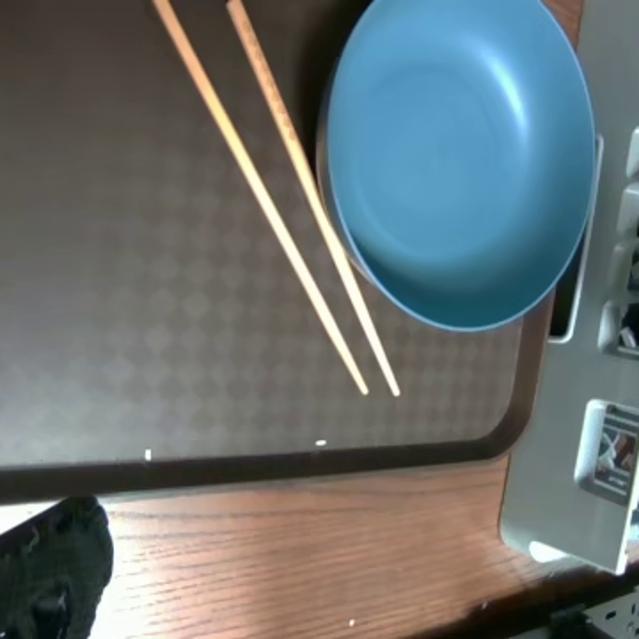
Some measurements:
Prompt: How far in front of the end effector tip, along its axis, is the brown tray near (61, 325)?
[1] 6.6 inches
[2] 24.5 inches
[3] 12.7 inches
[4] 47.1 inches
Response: [1]

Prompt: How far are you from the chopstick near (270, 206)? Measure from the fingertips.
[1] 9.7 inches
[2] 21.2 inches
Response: [1]

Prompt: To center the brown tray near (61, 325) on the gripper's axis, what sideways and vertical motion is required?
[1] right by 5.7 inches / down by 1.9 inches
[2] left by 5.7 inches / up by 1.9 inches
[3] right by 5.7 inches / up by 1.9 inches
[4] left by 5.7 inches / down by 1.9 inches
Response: [4]

